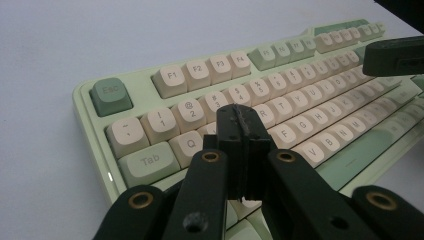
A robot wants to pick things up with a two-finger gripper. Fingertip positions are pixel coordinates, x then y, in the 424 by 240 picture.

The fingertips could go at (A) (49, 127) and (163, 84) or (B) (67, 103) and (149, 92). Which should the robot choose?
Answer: B

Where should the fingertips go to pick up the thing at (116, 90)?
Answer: [[71, 104], [141, 85]]

